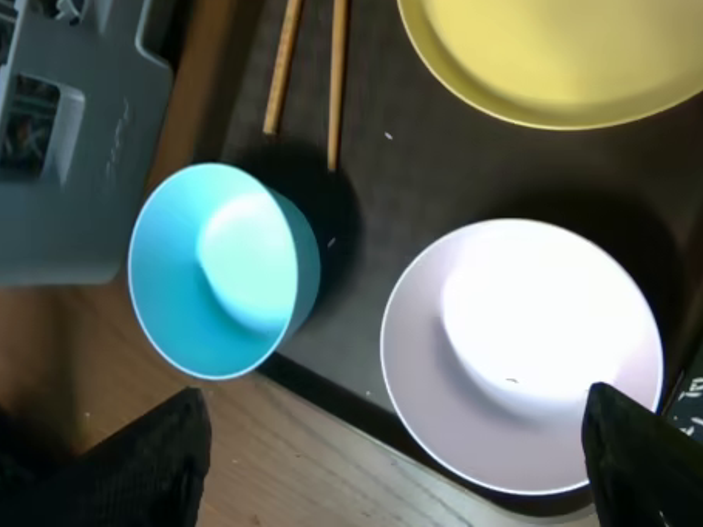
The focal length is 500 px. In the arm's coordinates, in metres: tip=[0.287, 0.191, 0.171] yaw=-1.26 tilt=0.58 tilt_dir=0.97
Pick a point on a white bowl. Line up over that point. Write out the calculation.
White bowl: pixel (519, 320)
Where the gripper would land: (513, 322)
Error right in the image ≈ 0.003 m
Error up in the image ≈ 0.001 m
Image right, in the arm's axes = (cos(yaw), sin(yaw)) = (cos(-1.26), sin(-1.26)) = (0.306, -0.952)
Image up, in the arm's axes = (-sin(yaw), cos(yaw)) = (0.952, 0.306)
Move = error right × image right + error up × image up = 0.003 × (0.306, -0.952) + 0.001 × (0.952, 0.306) = (0.002, -0.003) m
Target = tip + move = (0.287, 0.191) + (0.002, -0.003) = (0.289, 0.188) m
Length of the move = √(0.002² + (-0.003)²) = 0.004 m
Lined up already (within 0.02 m)? 0.004 < 0.02, so yes
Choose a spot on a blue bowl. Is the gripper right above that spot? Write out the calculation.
Blue bowl: pixel (224, 249)
Where the gripper would land: (513, 322)
Error right in the image ≈ -0.184 m
Error up in the image ≈ 0.037 m
Image right, in the arm's axes = (cos(yaw), sin(yaw)) = (cos(-1.26), sin(-1.26)) = (0.306, -0.952)
Image up, in the arm's axes = (-sin(yaw), cos(yaw)) = (0.952, 0.306)
Move = error right × image right + error up × image up = -0.184 × (0.306, -0.952) + 0.037 × (0.952, 0.306) = (-0.021, 0.186) m
Target = tip + move = (0.287, 0.191) + (-0.021, 0.186) = (0.266, 0.377) m
Length of the move = √((-0.021)² + 0.186²) = 0.187 m
Lined up (within 0.02 m)? 0.187 ≥ 0.02, so no
